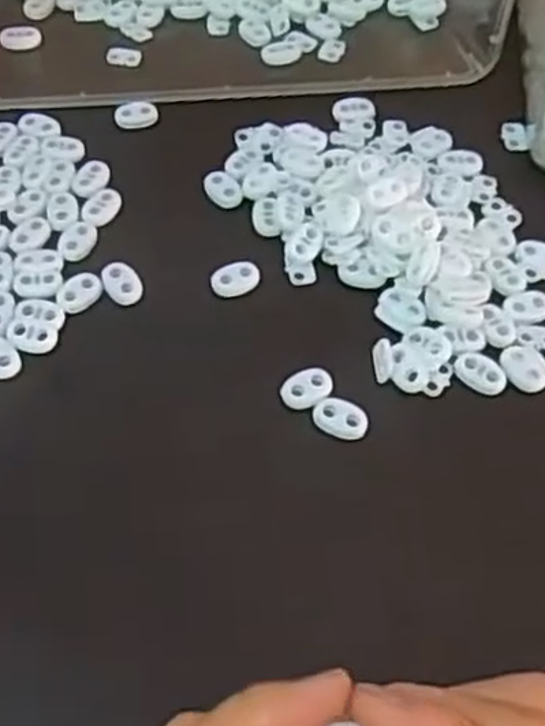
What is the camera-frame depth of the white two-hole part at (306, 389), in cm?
37.6
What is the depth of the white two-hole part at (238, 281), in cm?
40.9
